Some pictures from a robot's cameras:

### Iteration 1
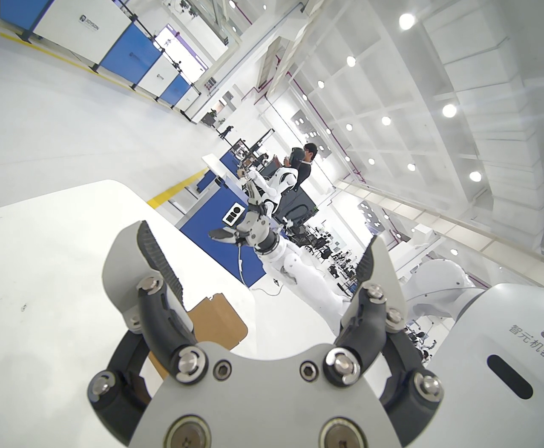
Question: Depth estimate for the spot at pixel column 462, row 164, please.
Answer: approximately 387 cm

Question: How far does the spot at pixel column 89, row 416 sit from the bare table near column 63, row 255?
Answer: approximately 25 cm

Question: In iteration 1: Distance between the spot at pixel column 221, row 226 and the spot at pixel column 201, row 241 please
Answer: approximately 15 cm


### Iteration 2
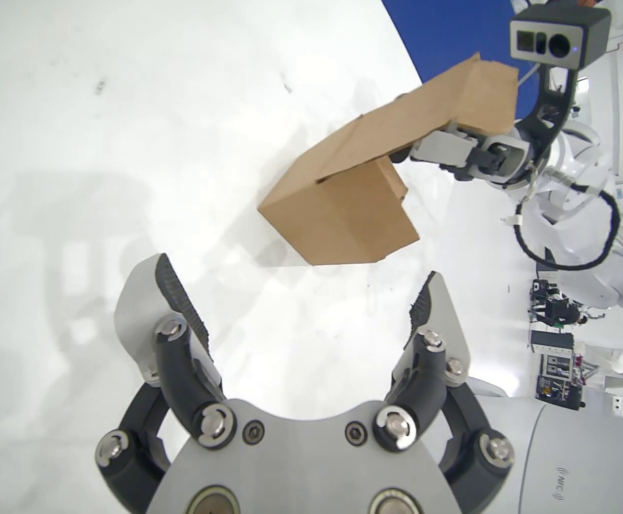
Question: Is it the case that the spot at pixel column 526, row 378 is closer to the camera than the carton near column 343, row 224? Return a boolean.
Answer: false

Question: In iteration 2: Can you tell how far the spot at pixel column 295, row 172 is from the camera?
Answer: approximately 21 cm

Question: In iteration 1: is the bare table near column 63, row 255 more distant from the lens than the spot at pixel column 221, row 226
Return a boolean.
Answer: false

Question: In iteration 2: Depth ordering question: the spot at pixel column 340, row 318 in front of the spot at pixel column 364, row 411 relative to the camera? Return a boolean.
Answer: false

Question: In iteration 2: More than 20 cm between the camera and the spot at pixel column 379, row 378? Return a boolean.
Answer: true

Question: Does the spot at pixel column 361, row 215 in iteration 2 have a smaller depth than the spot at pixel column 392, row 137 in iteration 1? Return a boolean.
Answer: true

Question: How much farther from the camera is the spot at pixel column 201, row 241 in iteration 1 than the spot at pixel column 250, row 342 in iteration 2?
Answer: 101 cm

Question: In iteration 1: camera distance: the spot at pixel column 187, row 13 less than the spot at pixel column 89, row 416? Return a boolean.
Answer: false

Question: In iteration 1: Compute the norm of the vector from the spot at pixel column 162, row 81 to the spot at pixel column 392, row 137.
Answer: approximately 559 cm

